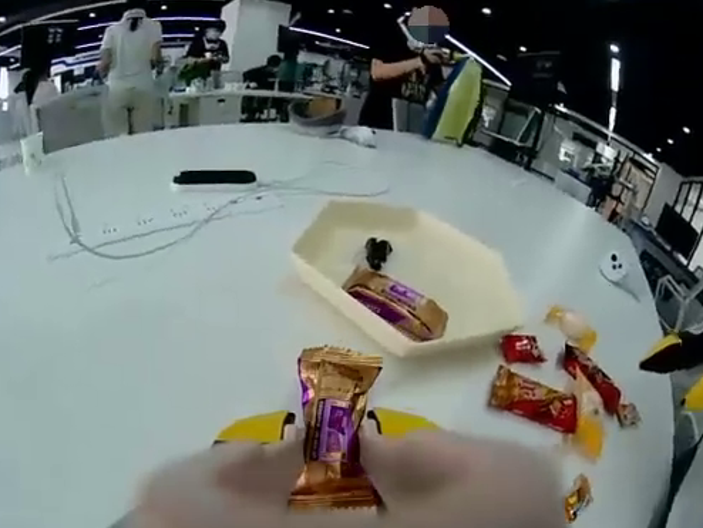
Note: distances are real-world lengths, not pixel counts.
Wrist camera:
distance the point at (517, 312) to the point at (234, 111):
2.730 meters
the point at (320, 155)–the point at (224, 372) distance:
0.528 meters
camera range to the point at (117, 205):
0.284 meters
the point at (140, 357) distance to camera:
0.145 meters
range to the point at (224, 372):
0.157 meters
